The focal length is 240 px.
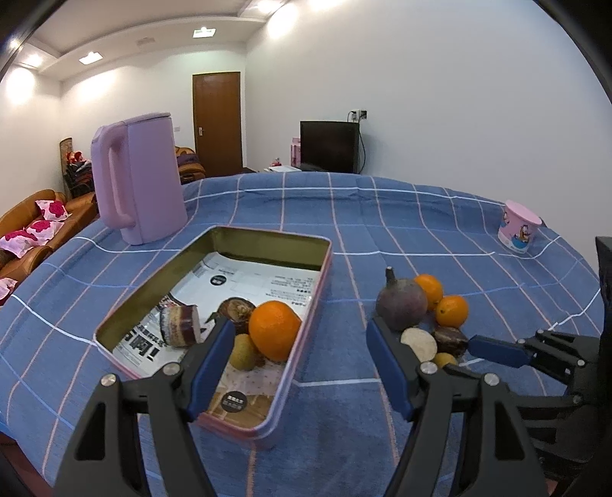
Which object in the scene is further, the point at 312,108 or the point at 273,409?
the point at 312,108

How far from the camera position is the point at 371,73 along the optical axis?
1224mm

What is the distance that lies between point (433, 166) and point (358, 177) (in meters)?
1.031

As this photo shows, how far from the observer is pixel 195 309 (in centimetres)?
17.8

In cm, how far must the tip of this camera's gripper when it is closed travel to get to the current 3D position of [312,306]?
3.8

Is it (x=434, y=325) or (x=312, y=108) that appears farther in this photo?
(x=312, y=108)

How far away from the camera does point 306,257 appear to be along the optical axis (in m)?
0.265

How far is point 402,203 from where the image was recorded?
41.7cm

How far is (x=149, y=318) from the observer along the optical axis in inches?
7.34

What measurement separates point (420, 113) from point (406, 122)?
0.126m

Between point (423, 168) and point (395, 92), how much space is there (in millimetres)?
556

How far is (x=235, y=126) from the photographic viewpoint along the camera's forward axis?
12.234ft

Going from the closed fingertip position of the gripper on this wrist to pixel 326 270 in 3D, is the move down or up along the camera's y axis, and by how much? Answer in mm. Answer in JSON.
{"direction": "up", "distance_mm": 27}

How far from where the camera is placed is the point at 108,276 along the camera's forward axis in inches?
9.85

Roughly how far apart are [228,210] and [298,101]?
240.1cm

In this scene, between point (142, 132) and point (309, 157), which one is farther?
point (309, 157)

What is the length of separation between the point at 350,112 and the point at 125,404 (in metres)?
1.972

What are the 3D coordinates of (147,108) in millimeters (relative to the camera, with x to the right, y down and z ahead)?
(-2584, -2598, 2691)

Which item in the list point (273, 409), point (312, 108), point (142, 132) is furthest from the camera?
point (312, 108)

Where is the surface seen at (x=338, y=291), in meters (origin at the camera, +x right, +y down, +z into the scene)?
(0.042, 0.032, 0.246)

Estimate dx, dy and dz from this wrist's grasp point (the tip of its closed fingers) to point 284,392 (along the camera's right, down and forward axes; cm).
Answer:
(-0.8, 3.6, -1.7)

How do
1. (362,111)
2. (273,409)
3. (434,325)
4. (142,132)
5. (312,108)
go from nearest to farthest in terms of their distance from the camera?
(273,409), (434,325), (142,132), (362,111), (312,108)

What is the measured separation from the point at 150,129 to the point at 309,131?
189.2cm

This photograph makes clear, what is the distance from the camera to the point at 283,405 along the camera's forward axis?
108 millimetres

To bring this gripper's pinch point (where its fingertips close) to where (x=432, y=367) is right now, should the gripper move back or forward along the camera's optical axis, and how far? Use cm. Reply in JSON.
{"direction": "back", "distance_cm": 6.0}

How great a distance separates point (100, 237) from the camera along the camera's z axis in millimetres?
319

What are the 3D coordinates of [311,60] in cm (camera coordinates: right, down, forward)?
(11.7, -200.4, 169.6)
